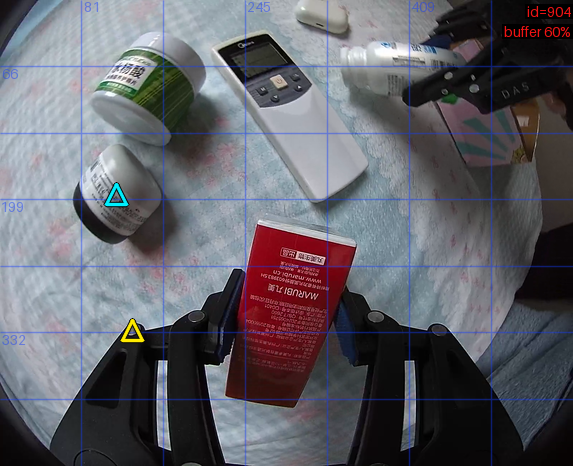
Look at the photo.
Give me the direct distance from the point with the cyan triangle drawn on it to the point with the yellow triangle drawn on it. Approximately 0.070 m.
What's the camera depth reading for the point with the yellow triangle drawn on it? About 0.062 m.
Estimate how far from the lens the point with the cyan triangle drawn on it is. That's 0.090 m.
